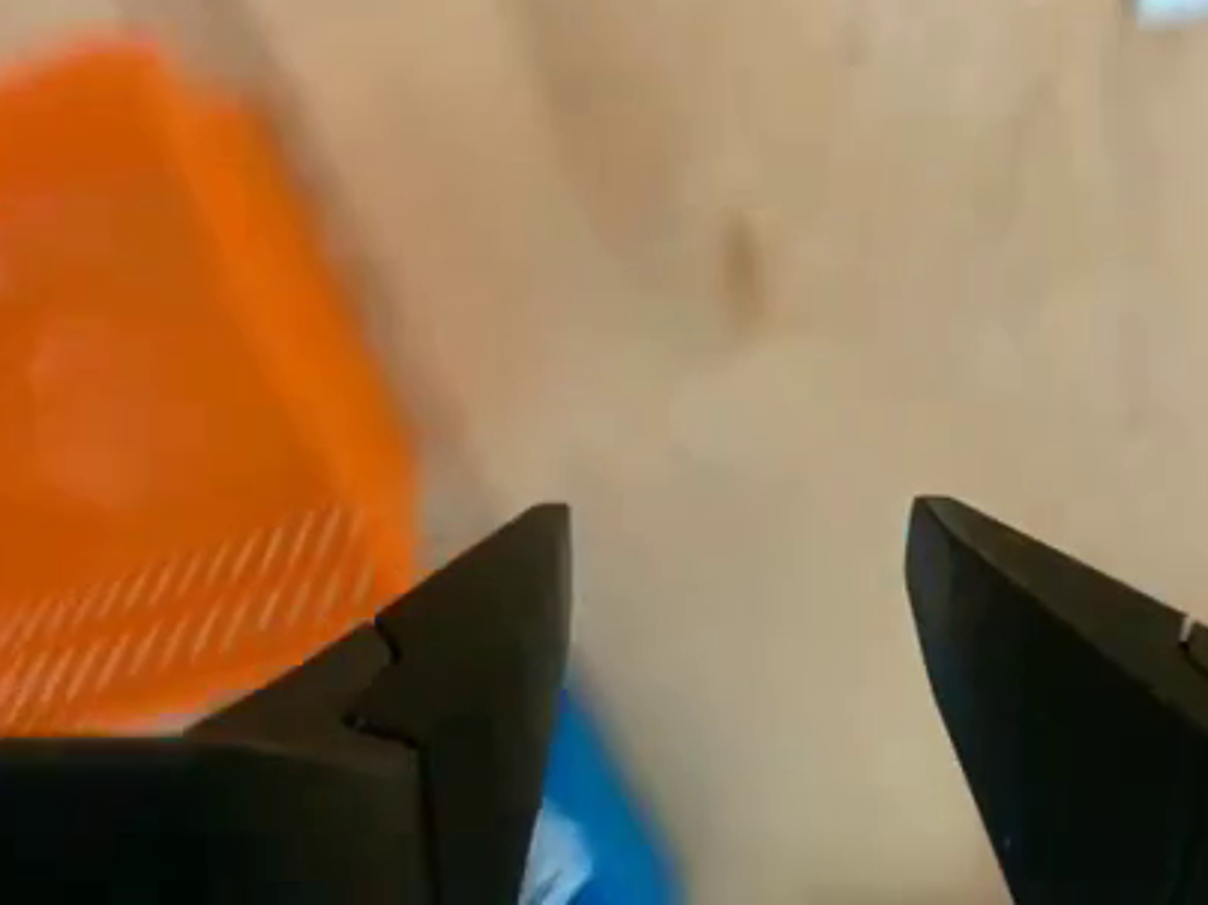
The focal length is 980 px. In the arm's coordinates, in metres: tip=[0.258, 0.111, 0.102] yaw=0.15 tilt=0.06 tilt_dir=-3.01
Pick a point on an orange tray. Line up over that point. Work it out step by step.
Orange tray: pixel (10, 397)
Going straight down, the gripper lands at: (721, 284)
Offset right in the picture ≈ -0.160 m
Offset up in the picture ≈ -0.026 m
Picture right, in the arm's axes = (cos(yaw), sin(yaw)) = (cos(0.15), sin(0.15)) = (0.989, 0.149)
Picture up, in the arm's axes = (-sin(yaw), cos(yaw)) = (-0.149, 0.989)
Move = offset right × picture right + offset up × picture up = -0.160 × (0.989, 0.149) + (-0.026) × (-0.149, 0.989) = (-0.154, -0.050) m
Goal = tip + move = (0.258, 0.111) + (-0.154, -0.050) = (0.104, 0.061) m
Distance to move = √((-0.154)² + (-0.050)²) = 0.162 m
Already lined up (within 0.02 m)? 0.162 ≥ 0.02, so no
